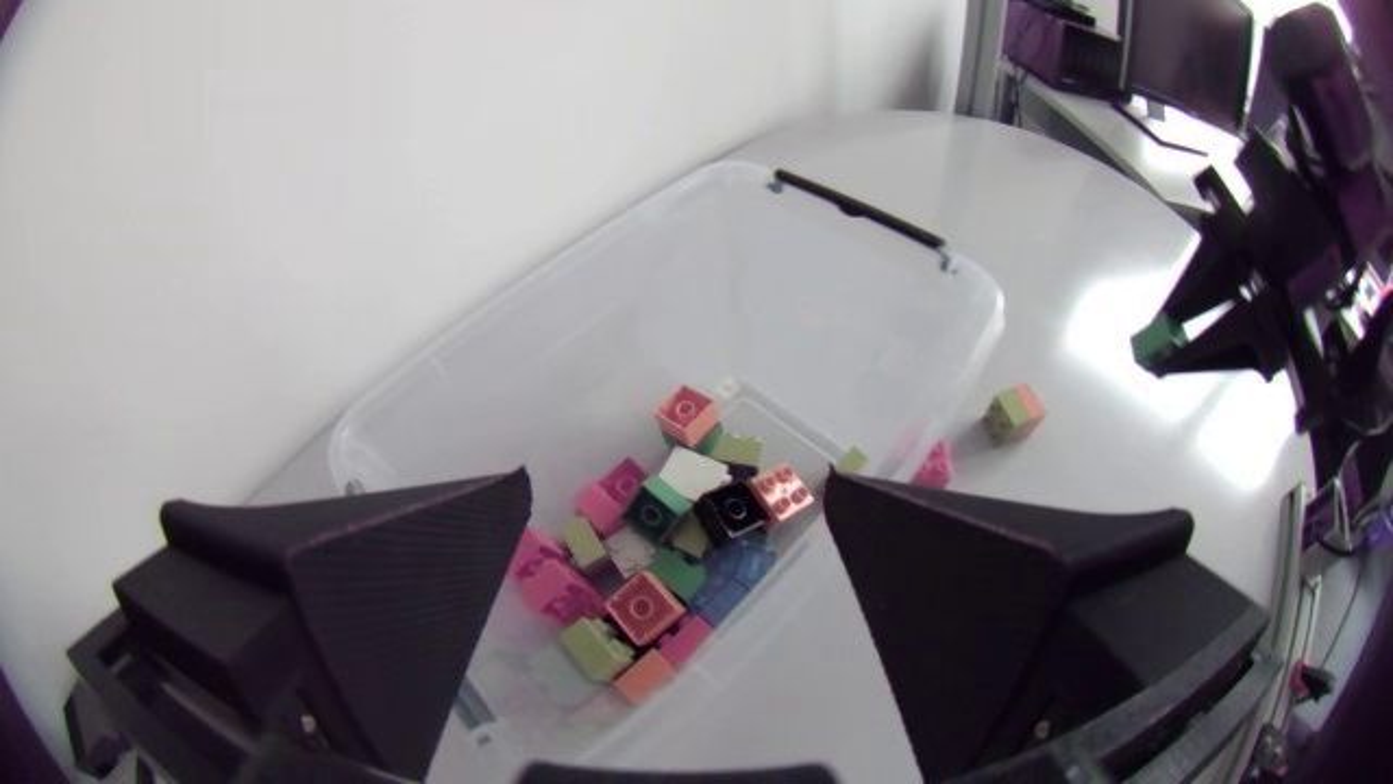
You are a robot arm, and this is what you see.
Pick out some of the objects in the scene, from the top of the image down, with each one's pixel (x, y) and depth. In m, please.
1. clear plastic bin: [817, 332]; 0.305 m
2. pink toy block: [686, 414]; 0.331 m
3. pink toy block: [937, 471]; 0.301 m
4. pink toy block: [780, 491]; 0.287 m
5. pink toy block: [603, 501]; 0.305 m
6. pink toy block: [534, 547]; 0.265 m
7. pink toy block: [556, 591]; 0.251 m
8. pink toy block: [643, 606]; 0.251 m
9. pink toy block: [691, 632]; 0.246 m

